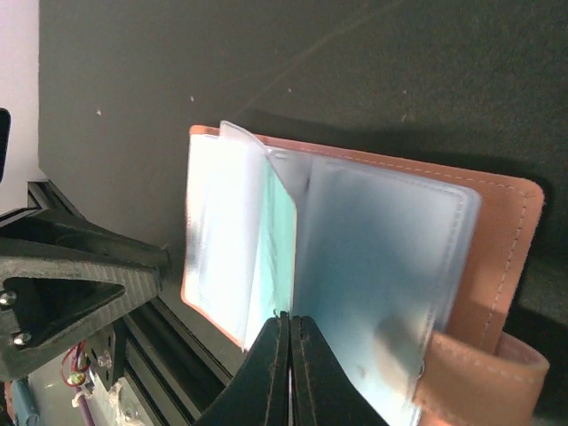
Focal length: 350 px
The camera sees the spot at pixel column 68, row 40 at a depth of 0.361 meters.
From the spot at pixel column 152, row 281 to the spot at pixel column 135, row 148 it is 0.130 meters.
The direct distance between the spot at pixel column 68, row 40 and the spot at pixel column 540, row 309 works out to 0.448 meters.
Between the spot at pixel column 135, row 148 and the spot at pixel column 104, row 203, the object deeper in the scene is the spot at pixel column 104, row 203.
